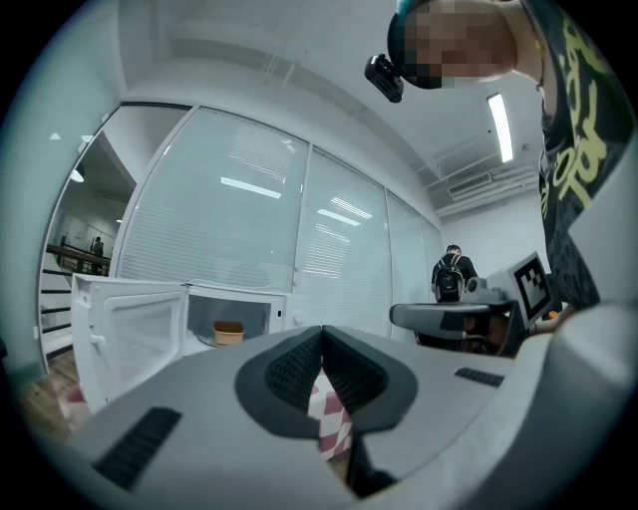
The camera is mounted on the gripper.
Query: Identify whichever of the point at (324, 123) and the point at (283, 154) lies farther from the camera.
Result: The point at (324, 123).
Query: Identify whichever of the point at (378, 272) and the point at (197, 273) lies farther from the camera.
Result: The point at (378, 272).
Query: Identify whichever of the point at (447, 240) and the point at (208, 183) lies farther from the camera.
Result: The point at (447, 240).
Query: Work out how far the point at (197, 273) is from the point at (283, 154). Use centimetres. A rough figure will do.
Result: 110 centimetres.
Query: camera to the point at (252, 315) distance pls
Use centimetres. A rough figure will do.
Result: 71 centimetres.
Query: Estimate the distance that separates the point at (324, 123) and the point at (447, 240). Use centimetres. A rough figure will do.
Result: 329 centimetres.
